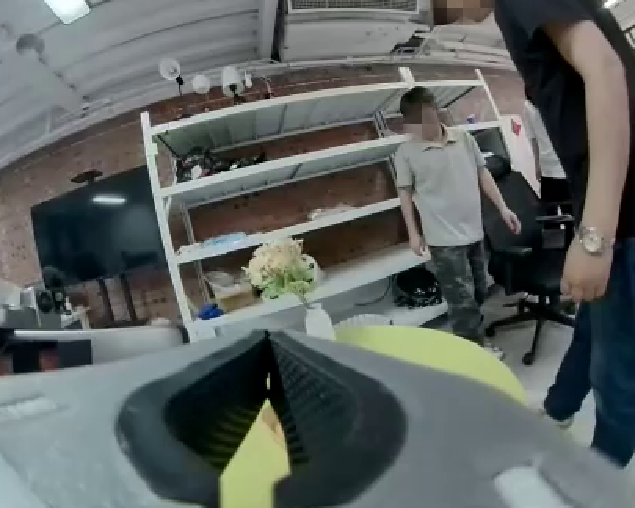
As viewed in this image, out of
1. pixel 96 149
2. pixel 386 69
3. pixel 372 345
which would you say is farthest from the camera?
pixel 386 69

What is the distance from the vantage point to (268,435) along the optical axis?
36.9 centimetres

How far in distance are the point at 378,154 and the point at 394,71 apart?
140.2 centimetres

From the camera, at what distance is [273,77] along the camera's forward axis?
202.8cm

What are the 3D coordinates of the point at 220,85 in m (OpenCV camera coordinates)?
(-0.930, -1.715, 1.891)

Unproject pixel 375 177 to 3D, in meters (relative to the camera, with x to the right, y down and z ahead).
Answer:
(0.604, -0.749, 2.344)

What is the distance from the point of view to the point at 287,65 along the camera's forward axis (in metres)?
1.92

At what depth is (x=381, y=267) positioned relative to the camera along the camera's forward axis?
1789 mm

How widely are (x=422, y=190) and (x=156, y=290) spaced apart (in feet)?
7.55

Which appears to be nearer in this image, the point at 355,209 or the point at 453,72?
the point at 355,209

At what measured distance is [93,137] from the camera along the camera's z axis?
155.8 centimetres

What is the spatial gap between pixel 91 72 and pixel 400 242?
11.940 feet

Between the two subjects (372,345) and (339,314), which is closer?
(372,345)

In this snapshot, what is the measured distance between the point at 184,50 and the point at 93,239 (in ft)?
6.65

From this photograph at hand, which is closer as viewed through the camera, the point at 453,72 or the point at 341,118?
the point at 341,118

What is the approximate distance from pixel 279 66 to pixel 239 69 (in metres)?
0.42

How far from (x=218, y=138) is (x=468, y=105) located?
10.390 feet

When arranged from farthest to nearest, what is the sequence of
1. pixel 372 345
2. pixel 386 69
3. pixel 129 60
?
pixel 386 69, pixel 129 60, pixel 372 345

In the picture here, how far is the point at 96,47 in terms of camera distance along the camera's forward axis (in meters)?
1.01

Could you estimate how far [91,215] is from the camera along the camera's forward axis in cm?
125.2

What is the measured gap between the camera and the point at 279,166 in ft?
4.75

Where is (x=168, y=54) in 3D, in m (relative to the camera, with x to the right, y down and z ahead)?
(-1.392, -1.971, 1.520)

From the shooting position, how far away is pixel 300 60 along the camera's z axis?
1.97 meters
